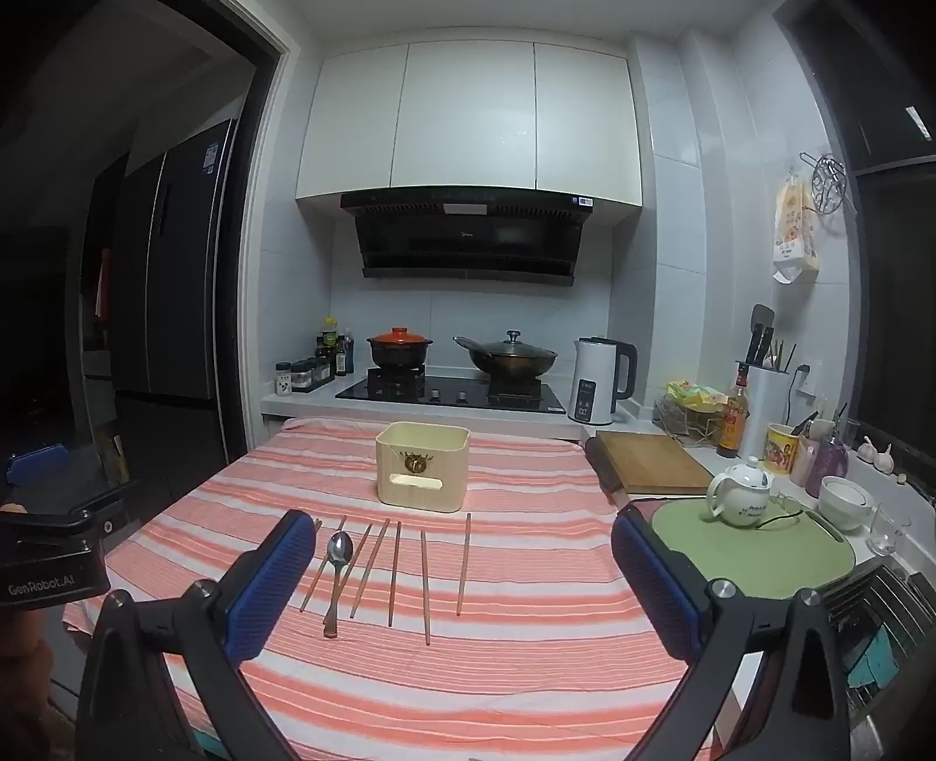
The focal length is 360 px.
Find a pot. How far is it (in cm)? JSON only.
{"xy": [515, 360], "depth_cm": 115.3}
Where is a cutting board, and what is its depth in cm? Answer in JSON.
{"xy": [651, 463], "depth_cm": 67.5}
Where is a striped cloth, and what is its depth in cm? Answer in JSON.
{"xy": [550, 664], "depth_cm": 31.3}
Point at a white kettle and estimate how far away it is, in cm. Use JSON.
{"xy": [596, 394], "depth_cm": 96.8}
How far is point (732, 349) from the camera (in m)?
0.82
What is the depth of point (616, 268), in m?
1.33
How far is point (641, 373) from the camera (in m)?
1.09
